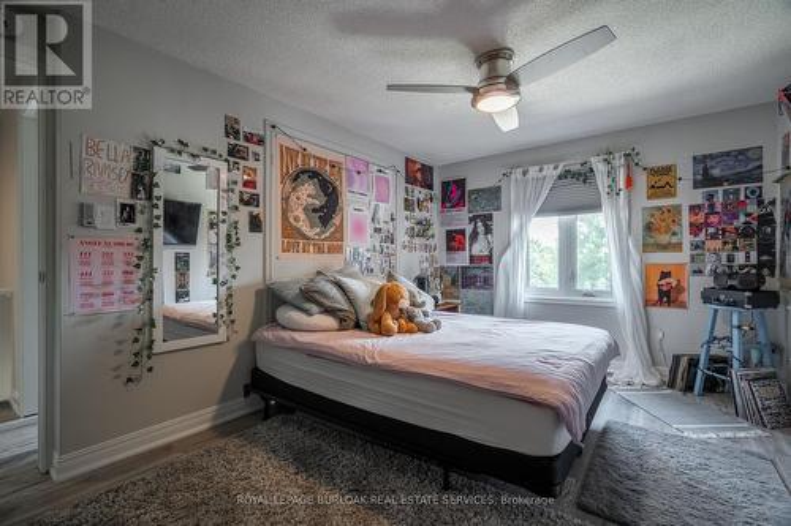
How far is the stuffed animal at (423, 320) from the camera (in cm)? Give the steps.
Edges: (406, 307), (436, 331)
Real span: about 28.3 cm
Apparent span = sqrt((436 - 406)^2 + (331 - 307)^2) = 38 px
Focal length: about 350 px
Depth = focal length * real span / apparent span = 350 * 28.3 / 38 = 260.7 cm
